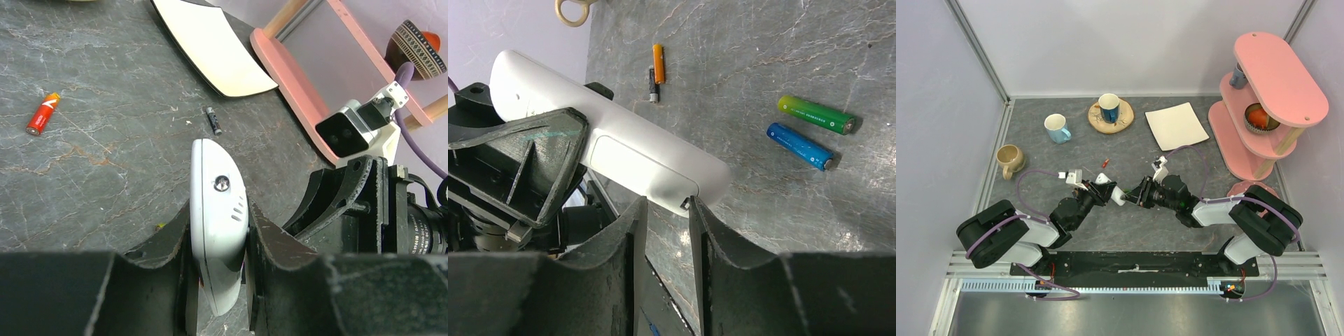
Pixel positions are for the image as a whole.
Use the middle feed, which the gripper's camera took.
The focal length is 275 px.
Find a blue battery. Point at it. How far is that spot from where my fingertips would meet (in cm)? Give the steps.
Where the fingertips would meet: at (666, 202), depth ≈ 14.9 cm
Blue battery: at (799, 146), depth ≈ 15.5 cm
Forward = object depth − fingertip depth = 15.5 − 14.9 = 0.6 cm
Right of the fingertips ≈ 7.6 cm
Down from the fingertips ≈ -3.1 cm
Distance = √(forward² + right² + down²) = √(0.6² + 7.6² + (-3.1)²) = 8.2 cm
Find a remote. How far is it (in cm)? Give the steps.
Location: (616, 136)
Edge pixels: (491, 74), (719, 199)
Size in pixels = √((719 − 491)² + (199 − 74)²) = 260 px
True size ≈ 13.7 cm
Depth = focal length × true size ÷ size in pixels = 275 × 13.7 ÷ 260 = 14.5 cm
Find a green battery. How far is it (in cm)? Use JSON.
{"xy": [817, 114], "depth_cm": 14.6}
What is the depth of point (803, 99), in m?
0.163
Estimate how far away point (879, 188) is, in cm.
13.0
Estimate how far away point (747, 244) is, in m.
0.083
